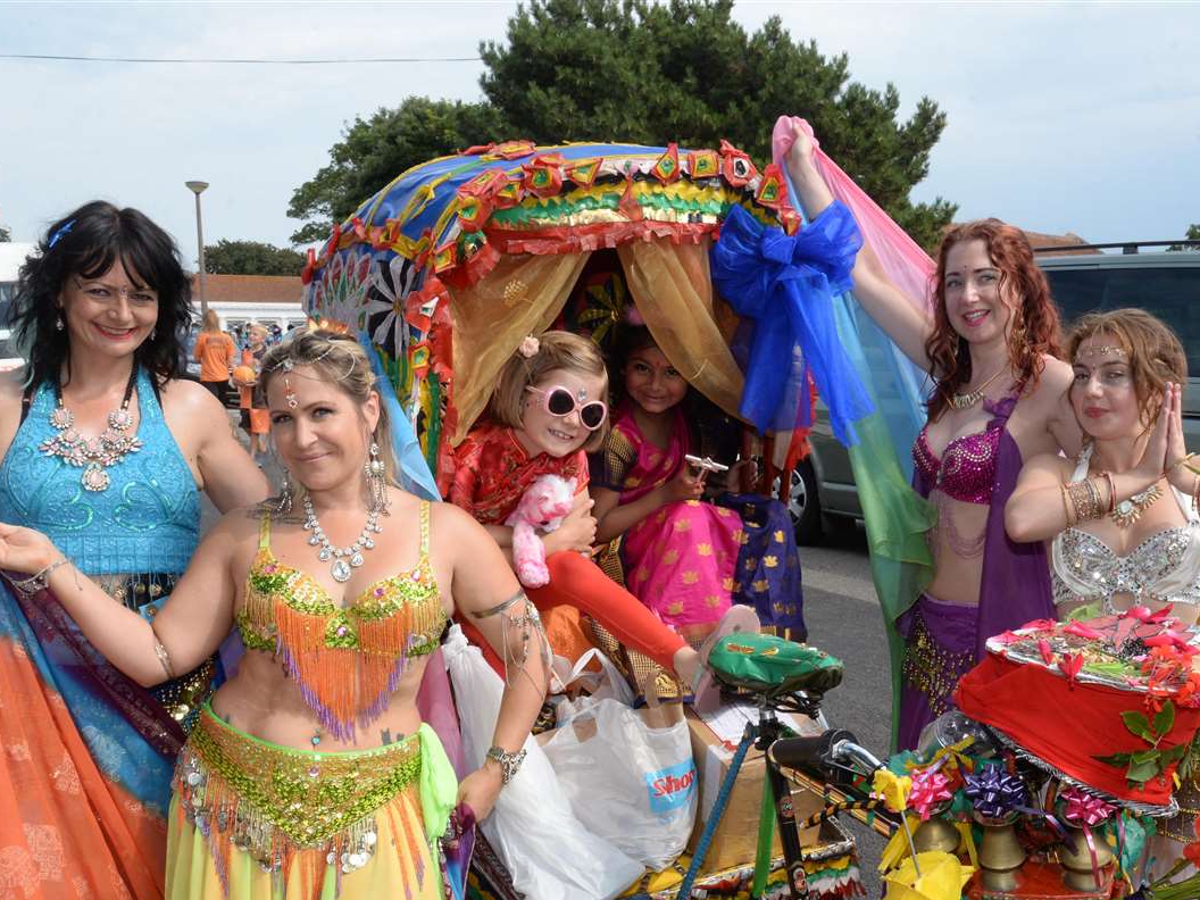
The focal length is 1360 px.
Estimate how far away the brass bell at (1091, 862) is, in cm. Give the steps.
Edge pixels: (1088, 830), (1088, 893)
Actual size ≈ 10.1 cm
Size in the image = 893 − 830 = 63 px
Distance from the camera = focal length × actual size ÷ size in the image = 1360 × 10.1 ÷ 63 = 218.0 cm
